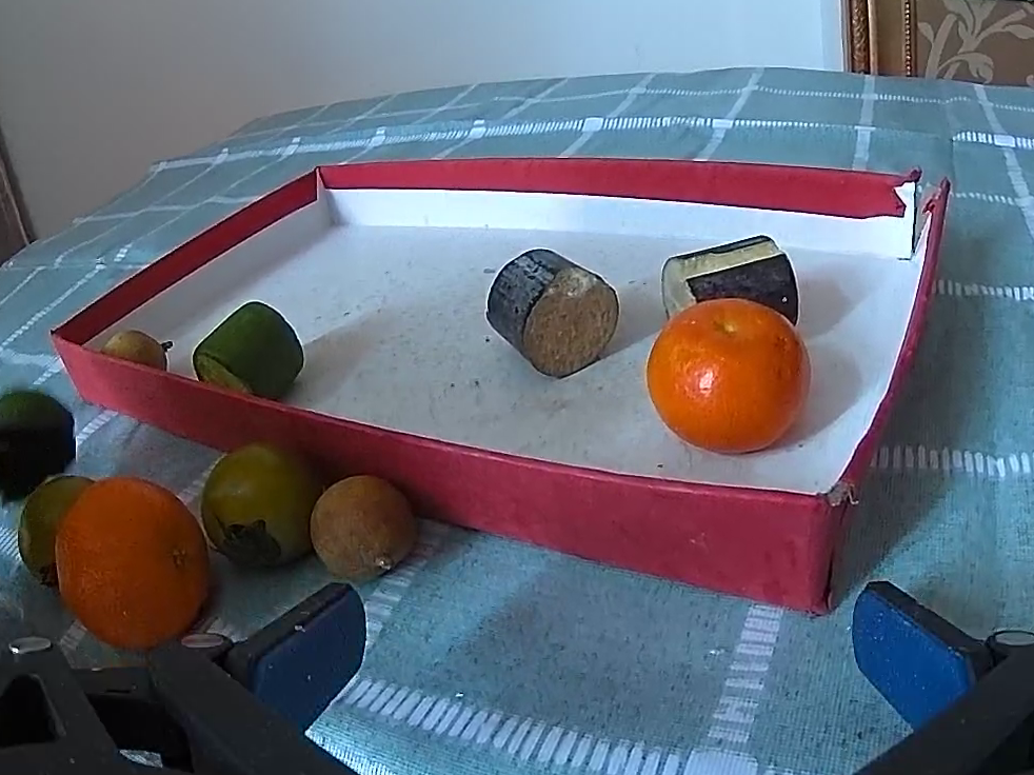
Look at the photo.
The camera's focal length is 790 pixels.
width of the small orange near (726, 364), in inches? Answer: around 1.7in
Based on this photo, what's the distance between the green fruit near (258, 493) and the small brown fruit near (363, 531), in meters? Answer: around 0.031m
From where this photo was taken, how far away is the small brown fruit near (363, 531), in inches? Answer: around 7.2in
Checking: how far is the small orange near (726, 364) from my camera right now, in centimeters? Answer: around 19.9cm
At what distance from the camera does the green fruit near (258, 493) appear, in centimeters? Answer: around 18.7cm
